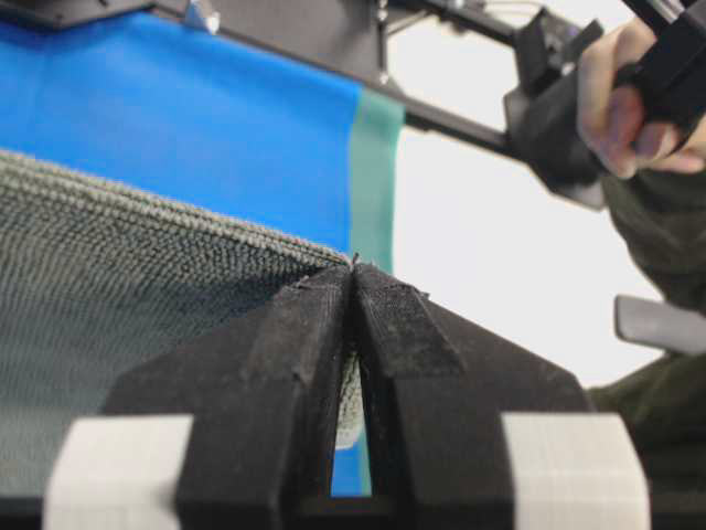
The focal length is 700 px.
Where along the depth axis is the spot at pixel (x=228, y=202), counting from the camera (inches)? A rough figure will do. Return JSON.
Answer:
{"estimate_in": 19}
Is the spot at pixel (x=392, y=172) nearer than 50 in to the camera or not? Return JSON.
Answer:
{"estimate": true}
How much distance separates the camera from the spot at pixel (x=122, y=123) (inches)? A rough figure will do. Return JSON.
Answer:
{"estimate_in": 18}
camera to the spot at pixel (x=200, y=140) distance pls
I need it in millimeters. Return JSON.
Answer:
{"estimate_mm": 491}
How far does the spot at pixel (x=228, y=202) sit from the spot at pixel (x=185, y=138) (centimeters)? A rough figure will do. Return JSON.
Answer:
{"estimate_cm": 5}
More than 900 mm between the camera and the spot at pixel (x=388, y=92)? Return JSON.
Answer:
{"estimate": false}
